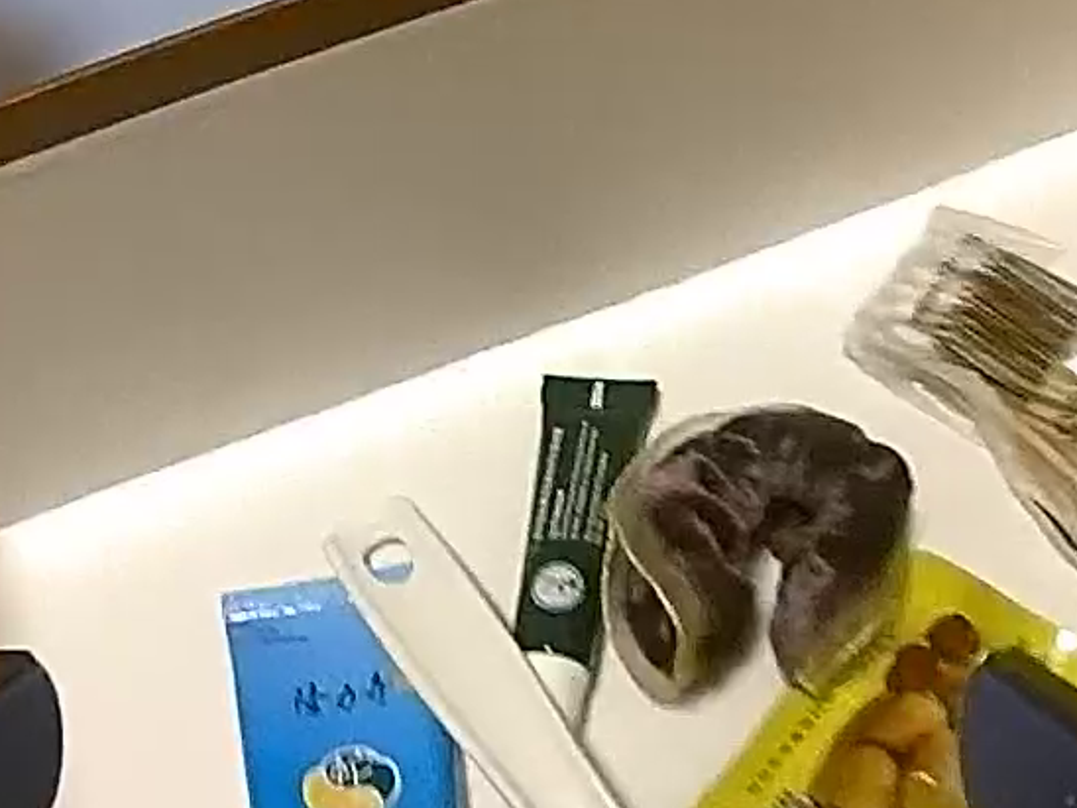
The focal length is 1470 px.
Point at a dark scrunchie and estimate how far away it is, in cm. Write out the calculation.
Location: (769, 519)
Edge pixels: (606, 554), (906, 554)
Apparent size = 906 - 606 = 300 px
Physical size ~ 5.6 cm
Distance from the camera = focal length * physical size / apparent size = 1470 * 5.6 / 300 = 27.4 cm
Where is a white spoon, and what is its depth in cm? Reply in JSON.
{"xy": [523, 755], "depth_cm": 25.9}
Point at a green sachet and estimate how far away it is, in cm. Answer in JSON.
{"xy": [576, 519], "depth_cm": 29.1}
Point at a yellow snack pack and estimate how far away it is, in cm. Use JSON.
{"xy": [887, 795], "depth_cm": 24.9}
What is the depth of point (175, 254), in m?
0.265
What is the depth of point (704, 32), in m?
0.270
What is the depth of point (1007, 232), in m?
0.325
